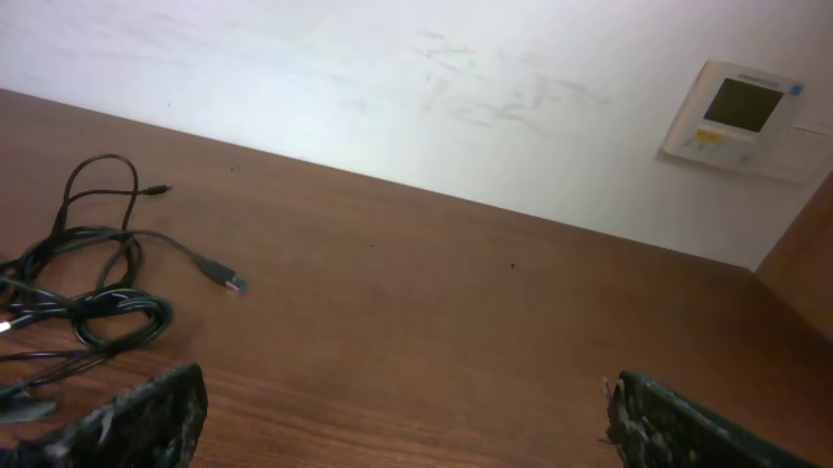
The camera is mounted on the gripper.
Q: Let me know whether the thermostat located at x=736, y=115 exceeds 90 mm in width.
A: Yes
